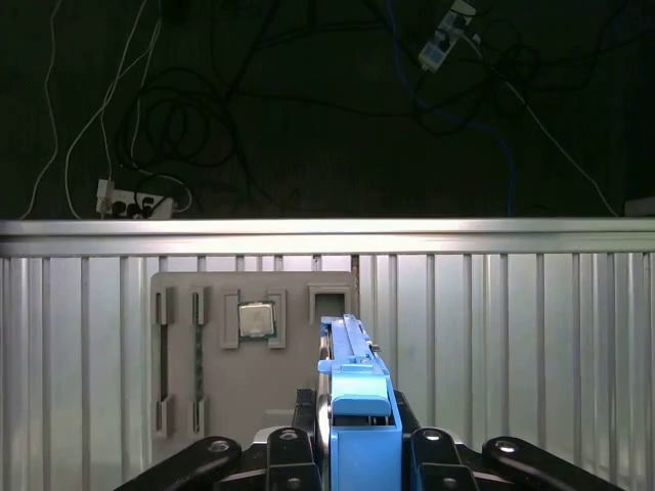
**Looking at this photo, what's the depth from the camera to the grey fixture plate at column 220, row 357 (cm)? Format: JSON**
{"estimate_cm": 40.8}

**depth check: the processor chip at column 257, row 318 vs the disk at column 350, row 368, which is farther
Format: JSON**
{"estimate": "processor chip"}

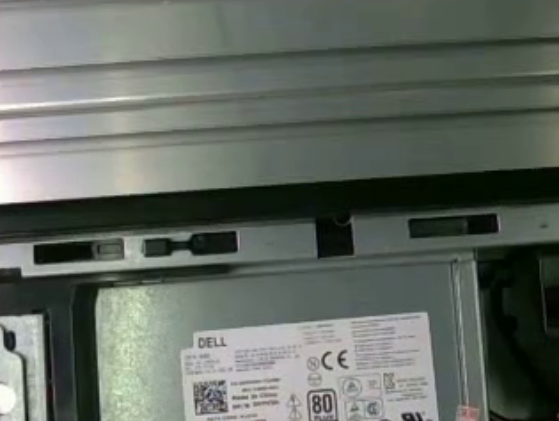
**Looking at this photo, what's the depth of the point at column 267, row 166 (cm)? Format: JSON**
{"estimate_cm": 38.7}

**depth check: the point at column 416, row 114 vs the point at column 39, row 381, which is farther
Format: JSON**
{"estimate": "point at column 416, row 114"}

